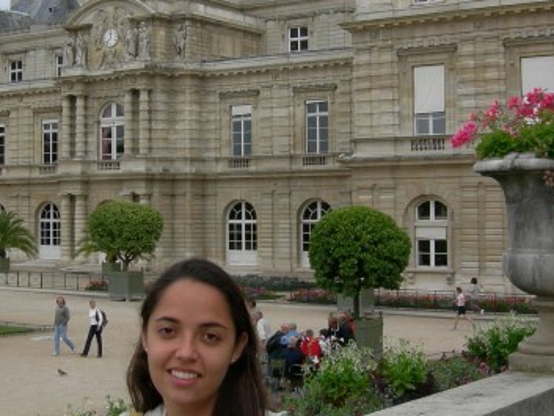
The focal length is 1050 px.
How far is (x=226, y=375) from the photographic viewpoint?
311 cm

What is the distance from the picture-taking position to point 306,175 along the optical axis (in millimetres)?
42807

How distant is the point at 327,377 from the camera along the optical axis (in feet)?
42.3

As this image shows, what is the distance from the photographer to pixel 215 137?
4543 cm

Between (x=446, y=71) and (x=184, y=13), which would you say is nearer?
(x=446, y=71)

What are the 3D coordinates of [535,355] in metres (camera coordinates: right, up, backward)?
(1.61, -0.91, -6.74)

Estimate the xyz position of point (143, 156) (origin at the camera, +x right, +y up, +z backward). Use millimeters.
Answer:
(-5633, 2184, -44186)

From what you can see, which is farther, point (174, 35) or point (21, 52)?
point (21, 52)

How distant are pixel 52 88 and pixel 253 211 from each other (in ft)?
41.6

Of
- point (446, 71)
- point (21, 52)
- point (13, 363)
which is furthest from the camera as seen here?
point (21, 52)

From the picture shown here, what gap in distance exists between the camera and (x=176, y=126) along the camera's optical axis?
4497 centimetres

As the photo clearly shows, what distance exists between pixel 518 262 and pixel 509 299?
24368 mm

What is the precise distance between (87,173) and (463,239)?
19.3 m

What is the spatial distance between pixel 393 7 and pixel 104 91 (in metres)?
16.5

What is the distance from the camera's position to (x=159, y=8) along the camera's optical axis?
4497 centimetres

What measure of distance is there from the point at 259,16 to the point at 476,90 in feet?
67.1

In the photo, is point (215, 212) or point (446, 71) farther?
point (215, 212)

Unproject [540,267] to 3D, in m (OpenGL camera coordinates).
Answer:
(1.67, -0.38, -6.87)

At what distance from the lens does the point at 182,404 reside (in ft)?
9.87

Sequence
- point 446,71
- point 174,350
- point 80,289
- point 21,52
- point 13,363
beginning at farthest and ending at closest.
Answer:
point 21,52
point 80,289
point 446,71
point 13,363
point 174,350

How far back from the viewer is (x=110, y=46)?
45753 mm

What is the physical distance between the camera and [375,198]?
1368 inches

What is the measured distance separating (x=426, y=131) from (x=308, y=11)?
18034 millimetres
